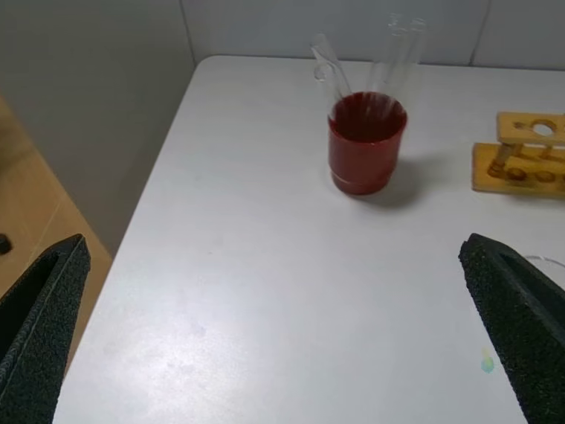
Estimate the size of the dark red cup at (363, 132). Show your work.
Actual size ≈ 11.3 cm
Edge pixels: (349, 193), (374, 92)
Apparent size = √((374 - 349)² + (193 - 92)²) = 104 px
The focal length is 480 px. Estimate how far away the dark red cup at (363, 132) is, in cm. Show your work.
Depth = focal length × actual size / apparent size = 480 × 11.3 / 104 = 52.2 cm
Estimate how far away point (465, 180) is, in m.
0.559
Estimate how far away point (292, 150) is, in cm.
62.0
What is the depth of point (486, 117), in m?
0.604
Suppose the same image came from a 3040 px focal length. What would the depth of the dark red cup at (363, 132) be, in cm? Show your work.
Depth = focal length × actual size / apparent size = 3040 × 11.3 / 104 = 330.3 cm
